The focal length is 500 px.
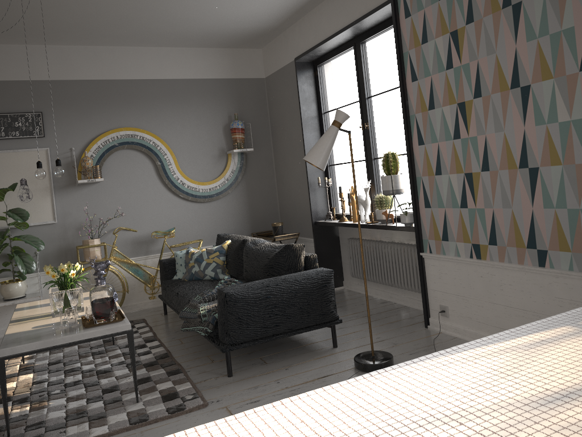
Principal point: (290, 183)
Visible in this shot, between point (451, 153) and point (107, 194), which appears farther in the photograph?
point (107, 194)

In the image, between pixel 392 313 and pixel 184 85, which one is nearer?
pixel 392 313

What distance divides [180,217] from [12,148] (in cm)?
191

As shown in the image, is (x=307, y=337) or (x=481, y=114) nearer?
(x=481, y=114)

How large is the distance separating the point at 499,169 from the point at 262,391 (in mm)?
2038

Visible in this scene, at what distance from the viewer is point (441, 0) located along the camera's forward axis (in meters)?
3.54

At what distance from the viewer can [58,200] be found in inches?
213

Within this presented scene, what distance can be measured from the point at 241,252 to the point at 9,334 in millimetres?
2036

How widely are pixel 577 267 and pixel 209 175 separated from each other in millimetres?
4240

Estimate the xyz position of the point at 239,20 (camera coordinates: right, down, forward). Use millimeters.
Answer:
(-538, -1714, 5264)

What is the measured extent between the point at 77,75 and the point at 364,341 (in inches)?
163

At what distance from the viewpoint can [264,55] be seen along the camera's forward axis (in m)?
6.43

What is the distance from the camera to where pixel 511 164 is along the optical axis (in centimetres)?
313

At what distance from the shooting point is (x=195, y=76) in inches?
240

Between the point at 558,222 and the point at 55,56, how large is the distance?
508cm

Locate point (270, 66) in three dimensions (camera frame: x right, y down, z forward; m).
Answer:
(-0.25, -1.46, 6.28)

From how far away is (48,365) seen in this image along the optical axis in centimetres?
402

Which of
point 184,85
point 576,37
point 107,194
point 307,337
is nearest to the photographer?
point 576,37

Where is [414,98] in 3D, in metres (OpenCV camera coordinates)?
(0.96, -0.66, 3.90)

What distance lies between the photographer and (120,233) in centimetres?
565

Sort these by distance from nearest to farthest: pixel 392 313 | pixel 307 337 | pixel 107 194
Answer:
pixel 307 337, pixel 392 313, pixel 107 194

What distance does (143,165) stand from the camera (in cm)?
579

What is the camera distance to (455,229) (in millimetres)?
3633
